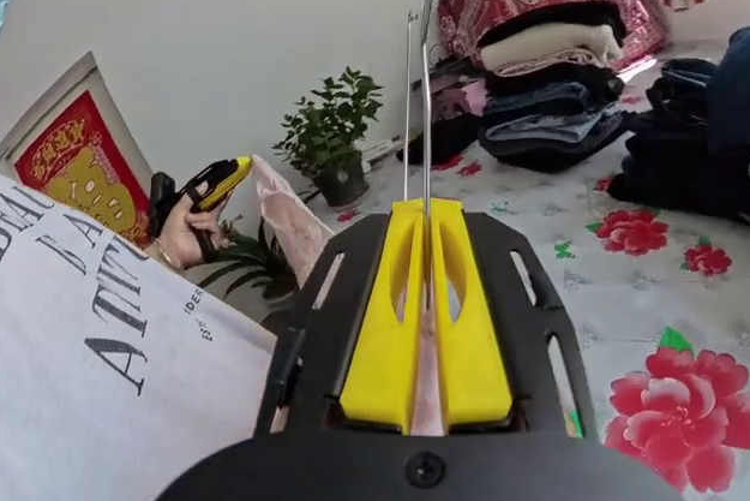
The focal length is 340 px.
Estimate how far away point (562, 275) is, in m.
0.549
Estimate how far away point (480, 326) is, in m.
0.073
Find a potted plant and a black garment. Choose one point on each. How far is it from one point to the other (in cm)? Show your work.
Potted plant: at (324, 131), depth ≈ 107.7 cm
Black garment: at (576, 11), depth ≈ 68.6 cm
Difference across the image ≈ 72.7 cm
Depth difference = 107.7 - 68.6 = 39.1 cm
Straight-line distance = √(difference across the image² + depth difference²) = √(72.7² + 39.1²) = 82.5 cm
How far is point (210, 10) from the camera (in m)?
1.234
